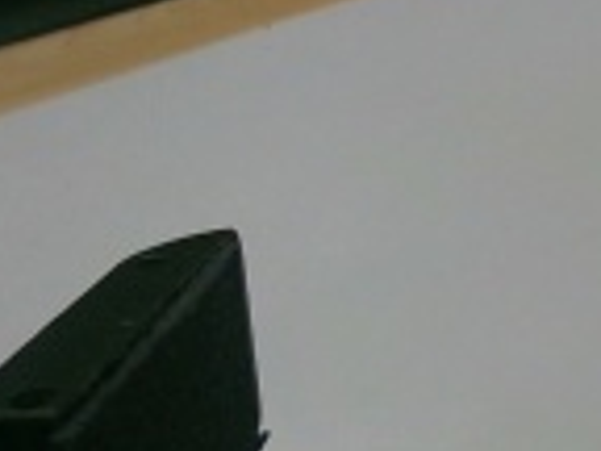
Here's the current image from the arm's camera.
**How far from the camera would you say the spot at pixel [423, 31] is? In inches, please. Use a full sentence.**
From the viewpoint of this photo, the spot at pixel [423, 31] is 20.1 inches away.

**Q: distance between the spot at pixel [248, 369] and the spot at pixel [423, 31]? In inches, please. Use a full sentence.**
The Euclidean distance from the spot at pixel [248, 369] to the spot at pixel [423, 31] measures 16.8 inches.

**How far are the spot at pixel [532, 152] and the spot at pixel [356, 344] from each other? In inches, please. Use a full sentence.**
The estimated distance from the spot at pixel [356, 344] to the spot at pixel [532, 152] is 5.5 inches.

**Is the spot at pixel [64, 348] in excess of 8 inches from the lens?**
no

**i need the depth for the spot at pixel [486, 311]
In inches, please. Use a full sentence.**
The spot at pixel [486, 311] lies at roughly 13.0 inches from the camera.

**What is the depth separation between the spot at pixel [356, 344] and the spot at pixel [56, 235], the farther of the two? In inches, please. Use a full sentence.**
The range offset of the spot at pixel [56, 235] beyond the spot at pixel [356, 344] is 2.7 inches.

**How far is the spot at pixel [532, 152] from me, looking through this camera? In inches, please. Use a full sentence.**
Measured from the camera, the spot at pixel [532, 152] is 16.0 inches away.

**How far does the camera sit from the spot at pixel [248, 369]? In inches, please. Use a full sentence.**
The spot at pixel [248, 369] is at a depth of 4.2 inches.

